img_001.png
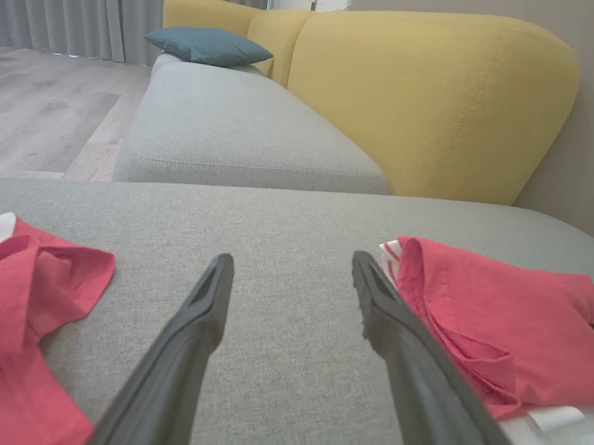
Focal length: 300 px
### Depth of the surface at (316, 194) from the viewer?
43.1cm

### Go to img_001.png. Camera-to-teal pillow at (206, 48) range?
140.9cm

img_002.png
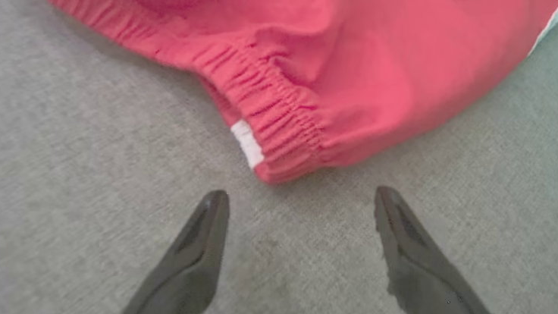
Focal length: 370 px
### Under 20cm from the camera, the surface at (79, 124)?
Yes

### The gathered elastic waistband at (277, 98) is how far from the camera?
12.4cm

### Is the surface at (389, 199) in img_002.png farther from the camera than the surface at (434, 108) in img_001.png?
No

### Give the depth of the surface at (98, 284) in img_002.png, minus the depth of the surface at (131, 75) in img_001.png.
-244.8cm

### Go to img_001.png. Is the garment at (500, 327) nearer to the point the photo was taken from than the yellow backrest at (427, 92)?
Yes

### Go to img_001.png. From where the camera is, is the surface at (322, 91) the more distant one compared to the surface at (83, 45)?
No

